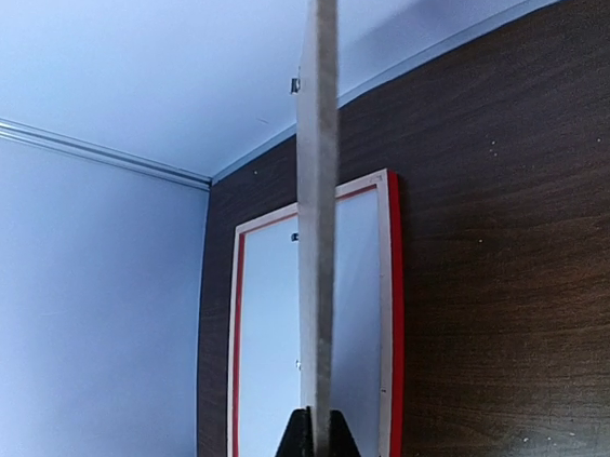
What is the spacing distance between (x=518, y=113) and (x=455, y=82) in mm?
95

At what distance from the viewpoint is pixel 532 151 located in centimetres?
29.6

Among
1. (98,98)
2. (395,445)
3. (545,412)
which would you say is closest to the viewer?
(545,412)

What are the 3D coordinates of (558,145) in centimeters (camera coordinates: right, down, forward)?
(23.2, -7.7, 27.5)

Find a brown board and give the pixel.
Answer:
[318, 191]

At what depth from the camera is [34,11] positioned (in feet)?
1.12

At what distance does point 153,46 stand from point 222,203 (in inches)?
15.06

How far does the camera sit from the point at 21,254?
578 mm

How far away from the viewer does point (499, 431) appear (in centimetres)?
26.1

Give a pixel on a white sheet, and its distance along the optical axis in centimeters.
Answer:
(266,332), 54.2 centimeters

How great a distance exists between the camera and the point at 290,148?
1.996ft

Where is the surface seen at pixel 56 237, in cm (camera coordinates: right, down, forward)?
(-51.1, 1.7, 63.6)

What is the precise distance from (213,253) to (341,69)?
1.490 ft

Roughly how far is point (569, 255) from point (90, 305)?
31.02 inches

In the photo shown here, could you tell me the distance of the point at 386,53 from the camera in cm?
44.7

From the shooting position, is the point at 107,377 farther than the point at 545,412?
Yes

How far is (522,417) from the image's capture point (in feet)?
0.82

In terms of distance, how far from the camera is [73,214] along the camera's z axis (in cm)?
66.9
